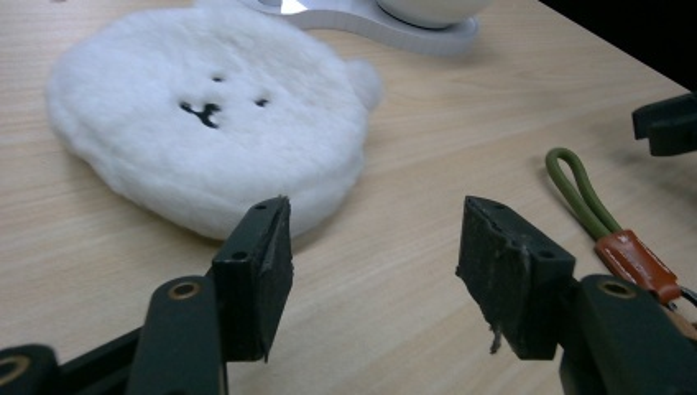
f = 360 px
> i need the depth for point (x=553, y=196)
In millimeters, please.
225
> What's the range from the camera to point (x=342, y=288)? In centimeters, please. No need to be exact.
15
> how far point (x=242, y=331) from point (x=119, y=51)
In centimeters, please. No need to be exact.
16
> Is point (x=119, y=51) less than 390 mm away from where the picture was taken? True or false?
True.
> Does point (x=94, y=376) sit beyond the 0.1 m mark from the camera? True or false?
False.
